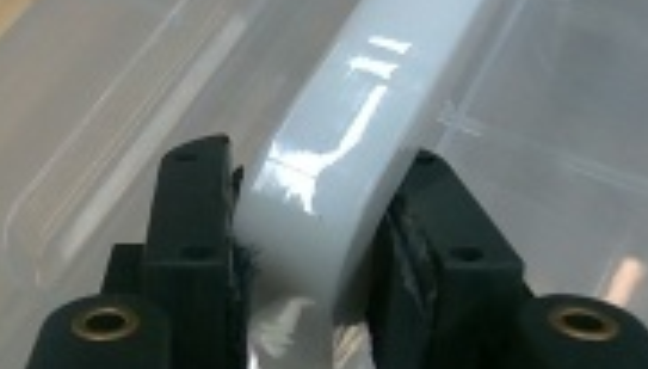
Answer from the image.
what is distance of the spot at pixel 535,205 to the camera
approx. 358 mm
Looking at this photo, what's the depth of the spot at pixel 456,306?
approx. 83 mm
Between the spot at pixel 209,180 and the spot at pixel 119,159, what's closest to the camera?
the spot at pixel 209,180
